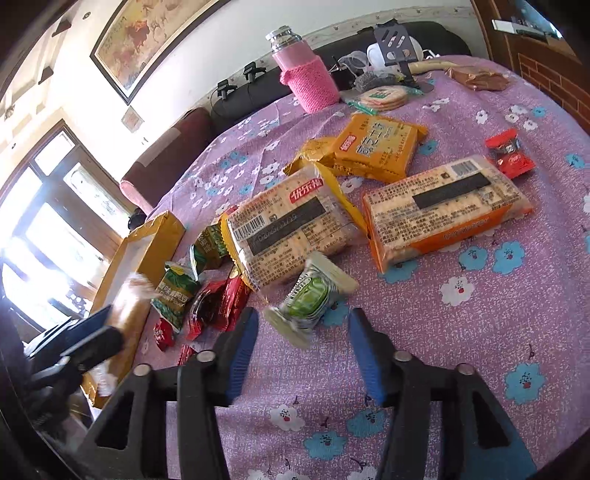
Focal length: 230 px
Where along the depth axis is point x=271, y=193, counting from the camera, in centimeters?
16.6 centimeters.
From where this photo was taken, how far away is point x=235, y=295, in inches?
6.7 inches.
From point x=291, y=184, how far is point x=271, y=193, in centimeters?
1.6 centimeters.
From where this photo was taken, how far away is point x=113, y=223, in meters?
2.386 meters.
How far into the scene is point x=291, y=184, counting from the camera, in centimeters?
16.4 centimeters.
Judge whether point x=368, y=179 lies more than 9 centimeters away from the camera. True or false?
True.
